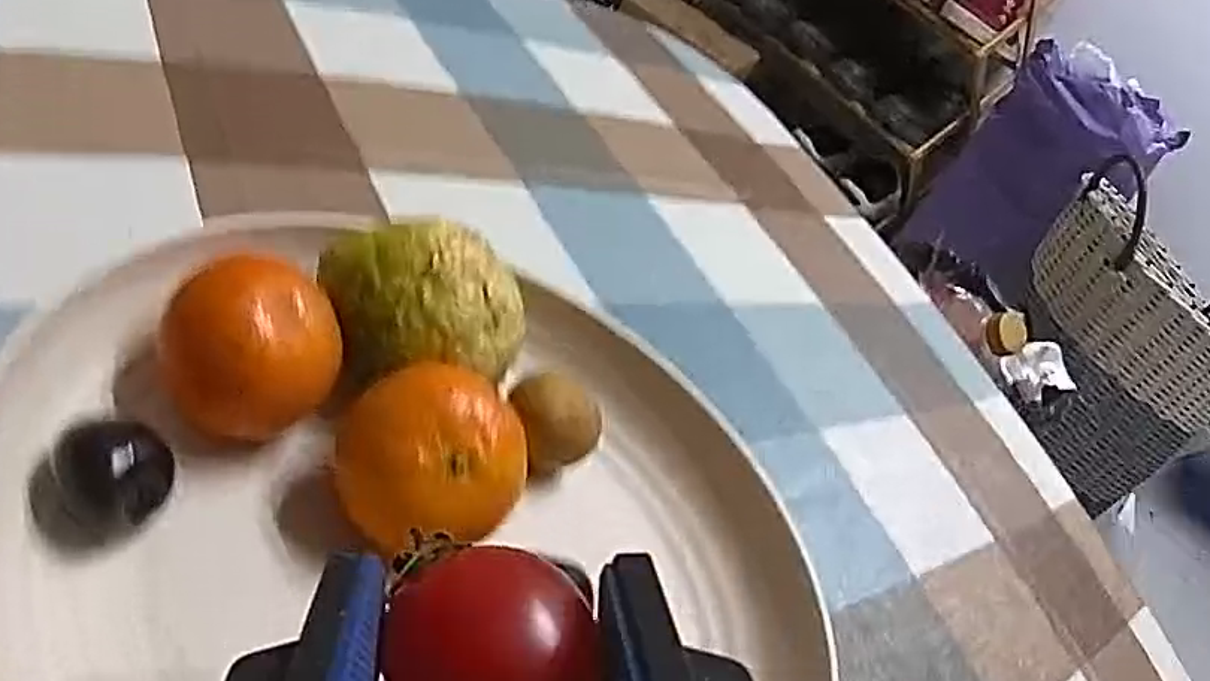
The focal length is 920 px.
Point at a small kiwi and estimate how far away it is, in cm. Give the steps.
Location: (556, 423)
Opposite edges: (545, 373), (573, 464)
Span in pixels = sqrt((573 - 545)**2 + (464 - 373)**2) = 95 px
Physical span ~ 2.7 cm
Depth = focal length * physical span / span in pixels = 920 * 2.7 / 95 = 26.1 cm
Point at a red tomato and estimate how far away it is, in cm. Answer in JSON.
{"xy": [493, 654], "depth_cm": 10.7}
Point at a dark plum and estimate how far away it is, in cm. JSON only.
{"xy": [112, 480], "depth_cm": 18.3}
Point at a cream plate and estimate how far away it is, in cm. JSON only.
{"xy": [710, 584], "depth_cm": 25.2}
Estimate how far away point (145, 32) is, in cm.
35.5
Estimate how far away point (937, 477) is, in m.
0.362
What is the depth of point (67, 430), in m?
0.184
